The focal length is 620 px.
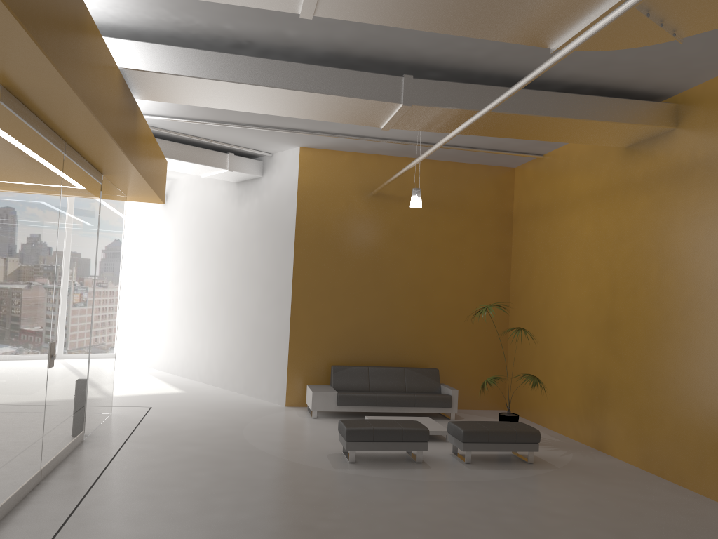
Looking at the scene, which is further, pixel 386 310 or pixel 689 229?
pixel 386 310

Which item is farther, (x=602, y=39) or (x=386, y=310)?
(x=386, y=310)

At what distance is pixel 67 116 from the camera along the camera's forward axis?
16.9ft

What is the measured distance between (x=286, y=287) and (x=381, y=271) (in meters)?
1.70

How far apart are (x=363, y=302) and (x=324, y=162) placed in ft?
8.37

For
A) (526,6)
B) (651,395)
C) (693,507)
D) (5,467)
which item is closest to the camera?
(526,6)

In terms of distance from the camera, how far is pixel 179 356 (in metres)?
13.8

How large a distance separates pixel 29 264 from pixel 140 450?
296 cm

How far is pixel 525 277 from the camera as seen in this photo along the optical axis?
10957mm

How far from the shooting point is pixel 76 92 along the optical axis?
4545 millimetres

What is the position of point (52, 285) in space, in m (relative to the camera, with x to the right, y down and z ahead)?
(-2.95, 0.15, 5.99)

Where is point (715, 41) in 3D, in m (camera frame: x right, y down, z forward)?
(3.38, -2.16, 5.89)

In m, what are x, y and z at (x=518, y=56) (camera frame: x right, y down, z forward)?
(1.66, -2.22, 6.49)

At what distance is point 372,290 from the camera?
1102 centimetres

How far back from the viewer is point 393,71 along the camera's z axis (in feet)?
23.2

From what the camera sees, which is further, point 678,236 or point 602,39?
point 678,236

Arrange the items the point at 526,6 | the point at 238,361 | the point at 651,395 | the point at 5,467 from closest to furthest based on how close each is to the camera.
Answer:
the point at 526,6 < the point at 5,467 < the point at 651,395 < the point at 238,361

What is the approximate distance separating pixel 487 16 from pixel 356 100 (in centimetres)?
214

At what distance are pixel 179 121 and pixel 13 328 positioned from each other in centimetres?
541

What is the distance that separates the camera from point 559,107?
7.05 metres

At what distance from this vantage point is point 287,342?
10.7 metres

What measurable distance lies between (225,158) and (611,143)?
6.50 metres

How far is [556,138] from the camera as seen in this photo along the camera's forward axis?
794 cm
